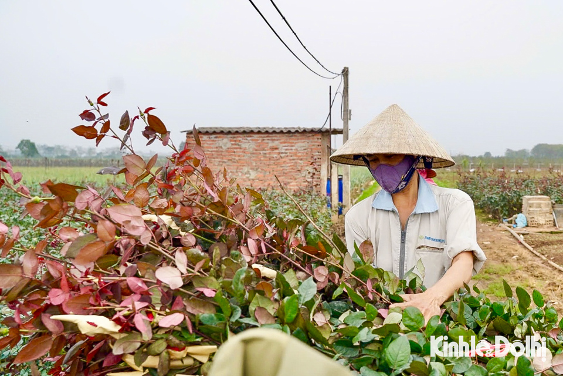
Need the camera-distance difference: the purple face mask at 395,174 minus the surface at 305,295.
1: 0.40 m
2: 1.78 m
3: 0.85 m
3: 0.85 m
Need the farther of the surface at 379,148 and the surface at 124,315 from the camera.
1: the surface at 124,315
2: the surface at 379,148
2: the surface at 379,148
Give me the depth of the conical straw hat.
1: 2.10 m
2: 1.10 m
1: 2.10 m
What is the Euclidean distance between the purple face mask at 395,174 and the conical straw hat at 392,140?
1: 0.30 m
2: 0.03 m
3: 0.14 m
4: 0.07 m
3: 0.14 m
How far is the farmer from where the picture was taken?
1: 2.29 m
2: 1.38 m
1: 2.29 m
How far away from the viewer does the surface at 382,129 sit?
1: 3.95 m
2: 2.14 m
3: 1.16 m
2: 2.14 m
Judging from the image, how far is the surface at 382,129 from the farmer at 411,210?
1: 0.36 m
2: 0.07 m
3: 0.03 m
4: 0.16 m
1: 0.36 m
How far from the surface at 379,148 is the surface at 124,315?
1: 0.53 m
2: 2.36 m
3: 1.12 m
3: 1.12 m
